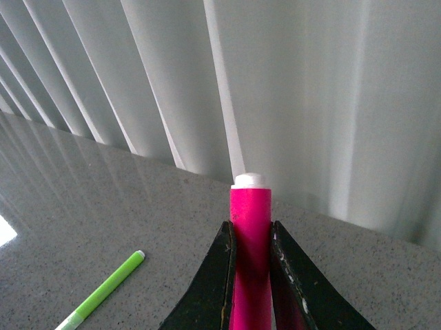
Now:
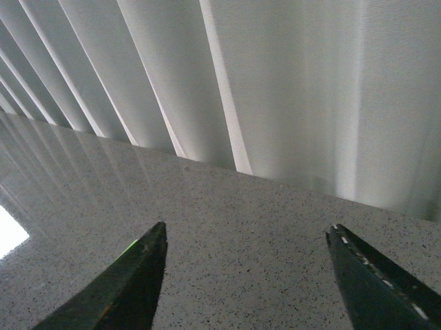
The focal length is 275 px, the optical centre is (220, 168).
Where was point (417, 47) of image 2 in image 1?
[408, 88]
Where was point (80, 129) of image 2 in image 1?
[80, 134]
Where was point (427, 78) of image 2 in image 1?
[416, 115]
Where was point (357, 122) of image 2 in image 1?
[351, 151]
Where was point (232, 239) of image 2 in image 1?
hidden
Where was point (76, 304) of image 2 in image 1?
on the gripper
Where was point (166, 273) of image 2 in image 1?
[166, 286]
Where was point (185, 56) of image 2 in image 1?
[189, 74]
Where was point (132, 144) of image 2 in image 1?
[132, 152]
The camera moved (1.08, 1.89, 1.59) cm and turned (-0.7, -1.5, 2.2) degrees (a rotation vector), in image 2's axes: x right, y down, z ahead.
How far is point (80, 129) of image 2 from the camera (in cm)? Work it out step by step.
In image 1: (80, 134)
Lens distortion: small
Without the rotation = (80, 134) rotated by (0.7, 1.5, -2.2) degrees = (88, 136)
Parallax in x = 88 - 80 = 8 px, too small to triangulate
Estimated depth ≈ 77.3 cm
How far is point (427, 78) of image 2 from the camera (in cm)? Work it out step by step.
In image 1: (416, 115)
Lens distortion: small
Without the rotation = (416, 115) rotated by (0.7, 1.5, -2.2) degrees = (425, 103)
Parallax in y = 103 - 78 = 25 px
Pixels from centre = 103 - 168 = -65 px
Depth = (focal length × move down - pixels from centre × move ahead) / parallax = (275 × 1.89 - (-65) × 1.59) / 25 = (519.75 - (-103.35)) / 25 = 623.1 / 25 = 24.9 cm
